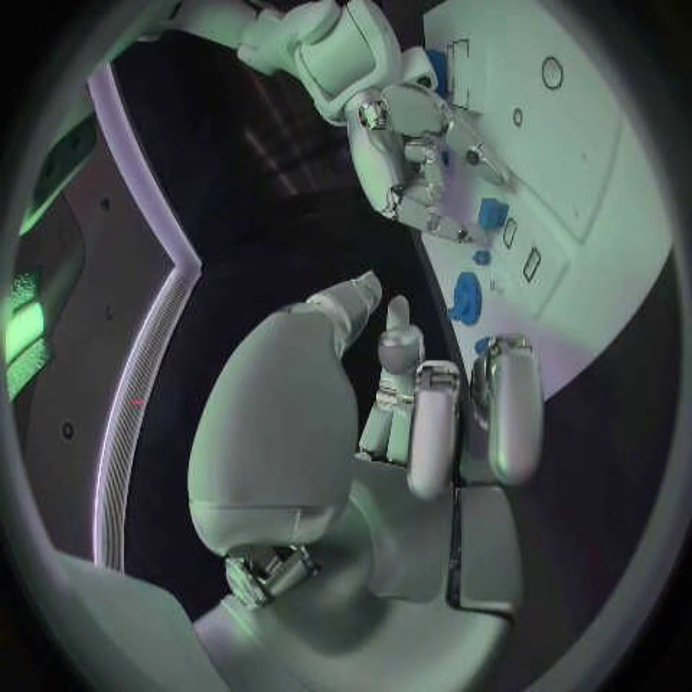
Distance of point (x=180, y=336) relative to point (x=476, y=191), in m? Round it.
1.64 m.
between point (x=476, y=191) and point (x=201, y=346) which is further from camera
Point (x=201, y=346).
Estimate the true distance between point (x=185, y=392) and point (x=227, y=238). Use m. Round it.
1.18 m.
Tell me the distance from the viewpoint to point (x=180, y=336). Use m. Round it.
1.09 m.
depth of point (x=185, y=392)
Use m. Round it.
0.82 m.
